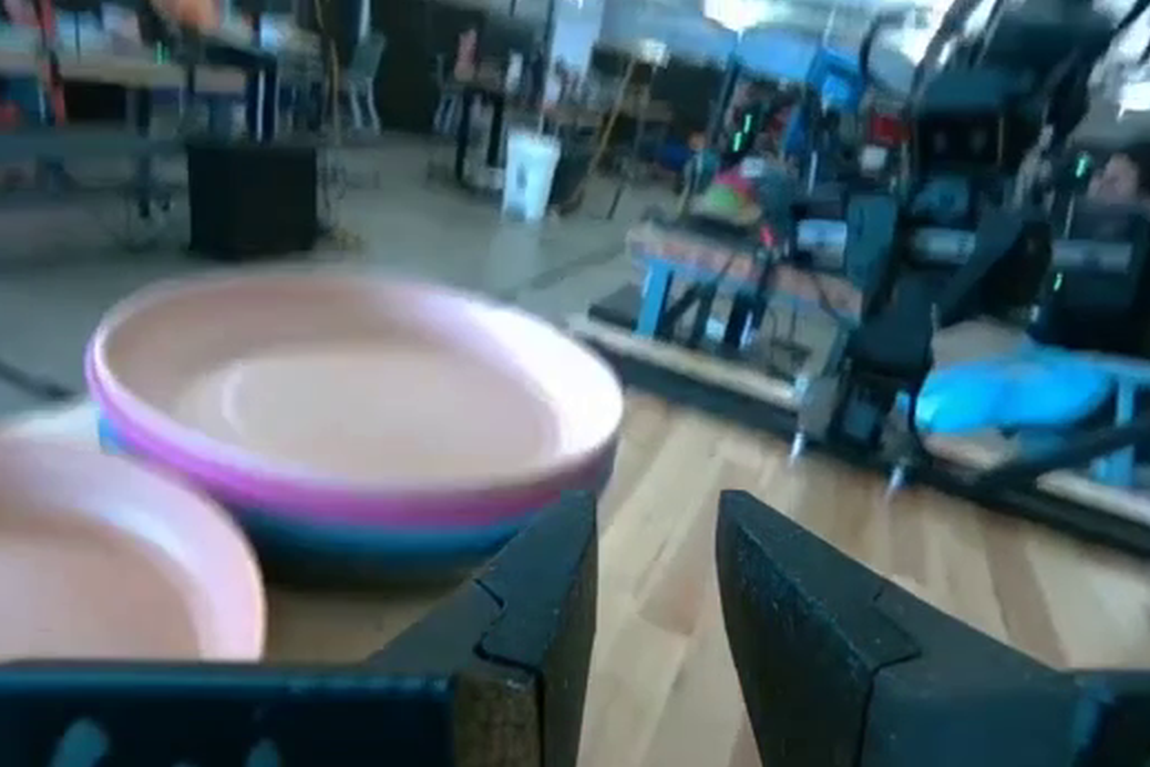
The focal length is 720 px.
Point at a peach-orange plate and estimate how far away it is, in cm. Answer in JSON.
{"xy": [386, 413], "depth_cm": 30.1}
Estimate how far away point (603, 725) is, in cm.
39.4
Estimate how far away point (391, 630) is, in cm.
22.3
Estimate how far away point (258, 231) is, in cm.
350.2
